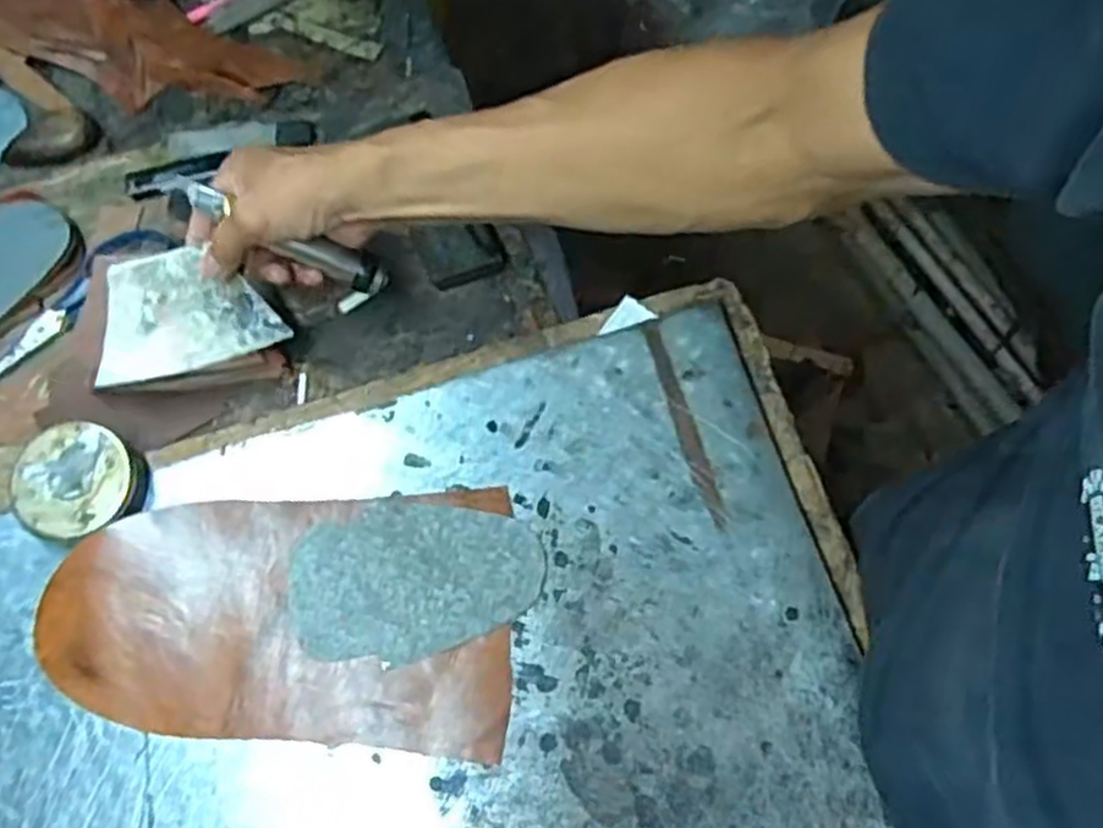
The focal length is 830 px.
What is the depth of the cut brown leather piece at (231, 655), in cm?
49.7
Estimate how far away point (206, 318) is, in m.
0.53
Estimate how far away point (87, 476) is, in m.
0.51
